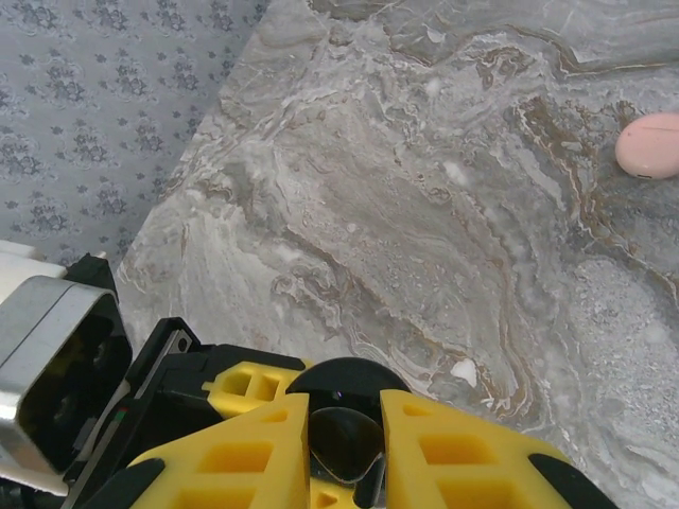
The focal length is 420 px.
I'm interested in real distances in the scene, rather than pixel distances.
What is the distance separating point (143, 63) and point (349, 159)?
0.385 metres

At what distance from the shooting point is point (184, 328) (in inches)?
7.68

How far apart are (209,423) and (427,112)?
36.7cm

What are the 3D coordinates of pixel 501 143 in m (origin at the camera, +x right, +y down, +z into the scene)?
(0.145, -0.101, 0.372)

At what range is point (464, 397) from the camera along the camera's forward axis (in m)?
0.317

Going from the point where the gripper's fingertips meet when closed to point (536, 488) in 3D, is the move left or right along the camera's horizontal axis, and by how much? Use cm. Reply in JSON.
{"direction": "right", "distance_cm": 2.5}

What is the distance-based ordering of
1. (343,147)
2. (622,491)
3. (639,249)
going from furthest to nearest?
1. (343,147)
2. (639,249)
3. (622,491)

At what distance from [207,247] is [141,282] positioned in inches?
5.07

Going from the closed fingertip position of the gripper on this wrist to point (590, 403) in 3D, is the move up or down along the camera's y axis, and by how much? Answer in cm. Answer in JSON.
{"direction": "down", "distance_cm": 6.4}

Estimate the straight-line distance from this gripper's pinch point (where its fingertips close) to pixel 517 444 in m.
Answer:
0.039

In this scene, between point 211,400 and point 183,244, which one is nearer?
point 211,400

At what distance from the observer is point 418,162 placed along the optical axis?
411 mm

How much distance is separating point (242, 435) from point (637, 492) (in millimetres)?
288

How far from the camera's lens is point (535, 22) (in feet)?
1.304

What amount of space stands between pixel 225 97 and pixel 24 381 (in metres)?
0.611

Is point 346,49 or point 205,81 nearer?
point 346,49

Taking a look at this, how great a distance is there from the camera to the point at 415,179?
40.7cm

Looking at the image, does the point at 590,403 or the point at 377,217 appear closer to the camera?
the point at 590,403

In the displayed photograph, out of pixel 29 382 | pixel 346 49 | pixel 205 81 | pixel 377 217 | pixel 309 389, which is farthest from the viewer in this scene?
pixel 205 81

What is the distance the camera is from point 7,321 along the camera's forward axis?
109 mm

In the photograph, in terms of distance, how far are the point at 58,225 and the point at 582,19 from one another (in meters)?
0.694

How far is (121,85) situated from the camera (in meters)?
0.599

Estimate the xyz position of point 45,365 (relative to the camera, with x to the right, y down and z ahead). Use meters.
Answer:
(-0.074, 0.028, 0.103)

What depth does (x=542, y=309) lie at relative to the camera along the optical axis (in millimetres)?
310

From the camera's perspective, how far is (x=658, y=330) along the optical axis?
0.270m

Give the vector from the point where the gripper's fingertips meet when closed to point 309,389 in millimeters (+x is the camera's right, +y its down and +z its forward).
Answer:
(-11, 9, 42)

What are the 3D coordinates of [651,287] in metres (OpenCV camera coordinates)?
(0.212, 0.022, 0.279)
